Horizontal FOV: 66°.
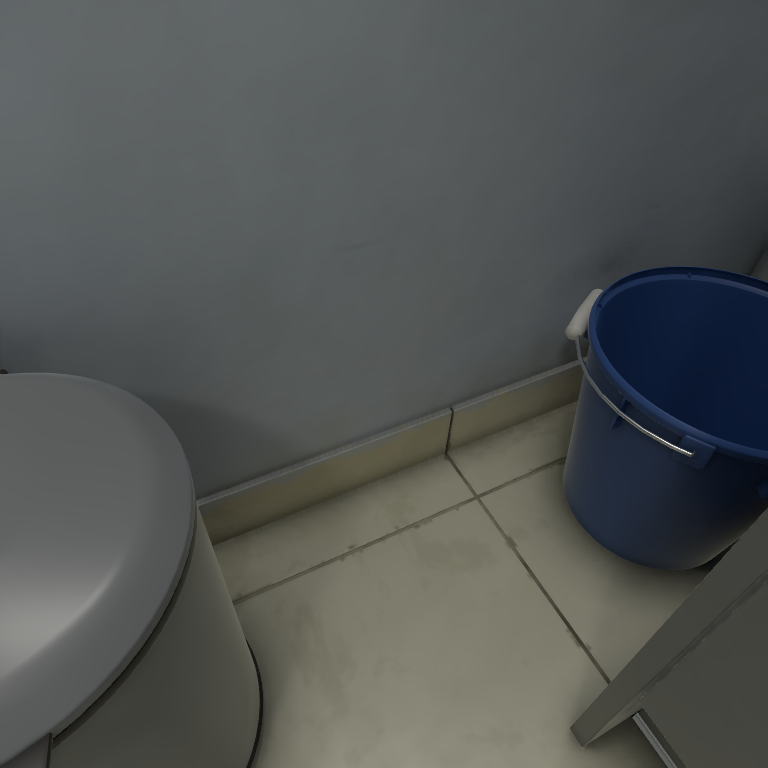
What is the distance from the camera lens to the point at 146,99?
1.196 ft

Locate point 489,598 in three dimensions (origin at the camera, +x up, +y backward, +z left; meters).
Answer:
(-0.243, -0.664, -0.119)

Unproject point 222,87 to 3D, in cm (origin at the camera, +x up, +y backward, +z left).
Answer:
(19.2, -38.0, 10.5)

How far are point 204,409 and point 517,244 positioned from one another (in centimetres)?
35.5

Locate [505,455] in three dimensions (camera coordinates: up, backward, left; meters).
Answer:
(-0.098, -0.808, -0.167)

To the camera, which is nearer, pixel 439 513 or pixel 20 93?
pixel 20 93

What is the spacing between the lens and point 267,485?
66.9cm

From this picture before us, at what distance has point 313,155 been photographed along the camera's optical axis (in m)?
0.439

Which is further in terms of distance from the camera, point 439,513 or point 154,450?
point 439,513

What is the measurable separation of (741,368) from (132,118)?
0.698 metres

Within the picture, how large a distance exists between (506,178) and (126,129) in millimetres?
325

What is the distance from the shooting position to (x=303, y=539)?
70.9 centimetres

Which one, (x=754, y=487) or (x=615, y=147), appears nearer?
(x=754, y=487)

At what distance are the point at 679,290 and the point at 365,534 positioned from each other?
1.550 ft

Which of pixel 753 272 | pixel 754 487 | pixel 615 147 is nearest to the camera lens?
pixel 754 487

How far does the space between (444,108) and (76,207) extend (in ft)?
0.922

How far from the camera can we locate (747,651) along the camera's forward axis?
33.5 centimetres

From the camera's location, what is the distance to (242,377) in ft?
1.816

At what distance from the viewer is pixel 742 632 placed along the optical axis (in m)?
0.334

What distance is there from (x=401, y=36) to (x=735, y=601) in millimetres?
420

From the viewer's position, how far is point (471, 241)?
573 millimetres

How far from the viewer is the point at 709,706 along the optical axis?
1.244 ft

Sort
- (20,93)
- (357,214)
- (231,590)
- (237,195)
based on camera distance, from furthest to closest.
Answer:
(231,590), (357,214), (237,195), (20,93)
